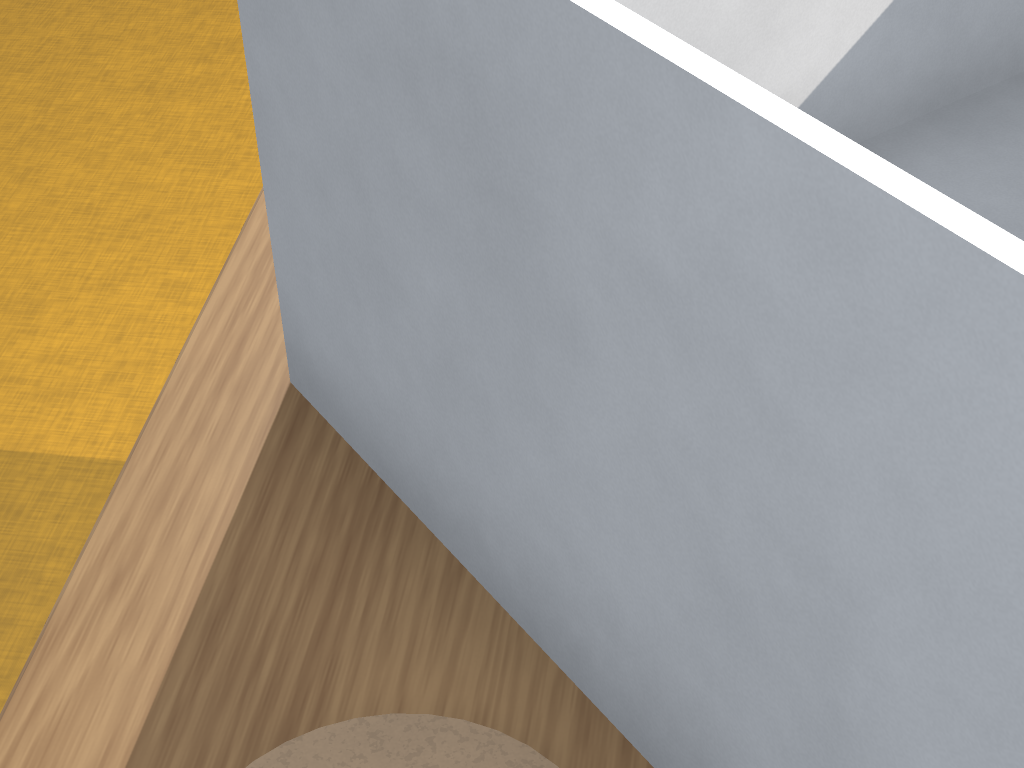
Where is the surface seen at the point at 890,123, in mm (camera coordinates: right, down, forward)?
(130, -90, 547)

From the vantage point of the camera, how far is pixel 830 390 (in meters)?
0.243

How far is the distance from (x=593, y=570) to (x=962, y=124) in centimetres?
28.6

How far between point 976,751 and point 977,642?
22 millimetres

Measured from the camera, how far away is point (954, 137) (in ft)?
1.785

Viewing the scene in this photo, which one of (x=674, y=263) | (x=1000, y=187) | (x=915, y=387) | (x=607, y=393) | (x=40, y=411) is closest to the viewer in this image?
(x=915, y=387)

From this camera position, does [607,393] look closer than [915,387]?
No

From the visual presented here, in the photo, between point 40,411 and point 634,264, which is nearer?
point 634,264

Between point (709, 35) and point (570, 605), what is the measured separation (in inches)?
7.82

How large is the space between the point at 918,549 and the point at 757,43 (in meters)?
0.278

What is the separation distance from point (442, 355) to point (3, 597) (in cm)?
141.2

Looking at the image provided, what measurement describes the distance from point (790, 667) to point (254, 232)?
0.282 m

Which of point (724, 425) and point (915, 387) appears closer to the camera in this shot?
point (915, 387)

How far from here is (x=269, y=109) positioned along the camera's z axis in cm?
38.8

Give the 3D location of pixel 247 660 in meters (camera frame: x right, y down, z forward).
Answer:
(-0.062, 0.065, 0.375)

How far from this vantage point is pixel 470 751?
1.143 ft

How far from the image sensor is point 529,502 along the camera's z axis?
1.148 feet

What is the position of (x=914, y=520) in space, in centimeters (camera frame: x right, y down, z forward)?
(6.0, 2.0, 23.8)

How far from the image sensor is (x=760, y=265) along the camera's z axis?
0.246 meters

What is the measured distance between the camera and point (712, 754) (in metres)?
0.323

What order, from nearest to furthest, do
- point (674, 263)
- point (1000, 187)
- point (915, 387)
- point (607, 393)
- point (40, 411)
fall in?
1. point (915, 387)
2. point (674, 263)
3. point (607, 393)
4. point (1000, 187)
5. point (40, 411)

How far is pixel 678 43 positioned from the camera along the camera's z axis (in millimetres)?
249

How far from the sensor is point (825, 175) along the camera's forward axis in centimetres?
22.5
